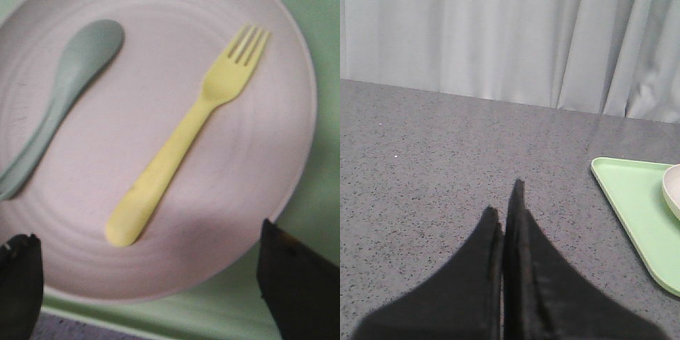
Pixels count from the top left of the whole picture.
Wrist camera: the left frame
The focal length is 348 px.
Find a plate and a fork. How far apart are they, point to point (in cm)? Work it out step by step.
Plate: pixel (129, 261), depth: about 21.3 cm
Fork: pixel (189, 135), depth: about 22.2 cm
Offset in the image plane: about 8.6 cm
Depth offset = 22.2 - 21.3 = 0.9 cm
Straight-line distance = sqrt(offset in the image plane^2 + depth offset^2) = sqrt(8.6^2 + 0.9^2) = 8.6 cm
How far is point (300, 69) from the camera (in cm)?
20.1
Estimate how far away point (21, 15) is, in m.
0.250
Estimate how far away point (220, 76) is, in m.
0.226
